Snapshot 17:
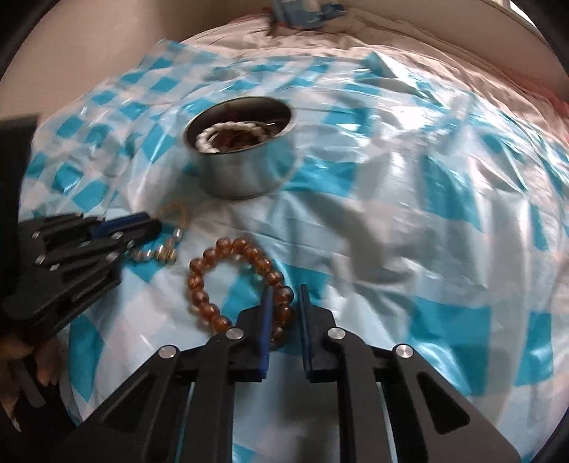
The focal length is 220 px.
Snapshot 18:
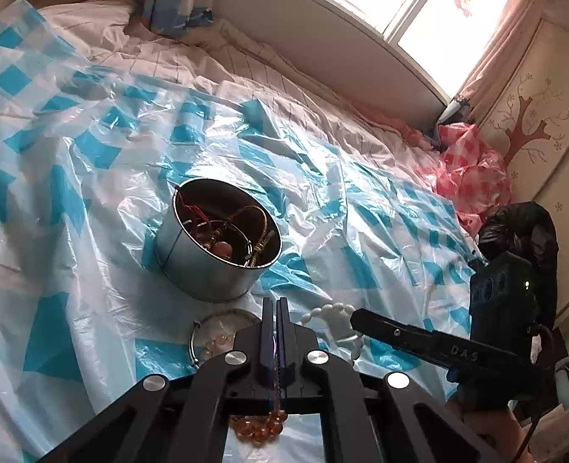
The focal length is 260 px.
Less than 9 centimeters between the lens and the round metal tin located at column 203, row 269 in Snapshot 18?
No
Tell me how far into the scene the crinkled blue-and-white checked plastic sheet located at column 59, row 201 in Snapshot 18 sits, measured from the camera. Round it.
Approx. 14 centimeters
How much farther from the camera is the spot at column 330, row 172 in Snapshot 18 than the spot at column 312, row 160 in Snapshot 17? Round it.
30 centimeters
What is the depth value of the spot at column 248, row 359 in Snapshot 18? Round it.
Approx. 7 centimeters
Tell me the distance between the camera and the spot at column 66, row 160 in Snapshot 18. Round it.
Approx. 17 centimeters
